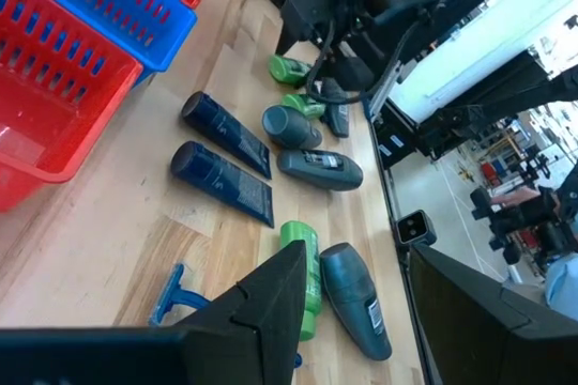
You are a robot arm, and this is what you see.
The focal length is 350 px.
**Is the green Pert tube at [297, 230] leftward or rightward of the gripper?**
left

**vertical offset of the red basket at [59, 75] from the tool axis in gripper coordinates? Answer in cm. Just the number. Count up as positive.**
5

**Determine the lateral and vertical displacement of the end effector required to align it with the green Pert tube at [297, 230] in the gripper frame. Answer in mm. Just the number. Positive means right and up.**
[-36, -70]

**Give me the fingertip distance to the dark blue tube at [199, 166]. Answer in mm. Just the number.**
169

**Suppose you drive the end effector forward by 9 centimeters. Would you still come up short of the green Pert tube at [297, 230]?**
yes

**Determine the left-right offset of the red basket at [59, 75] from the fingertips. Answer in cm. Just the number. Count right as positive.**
-17

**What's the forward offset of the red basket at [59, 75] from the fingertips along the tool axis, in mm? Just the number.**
120

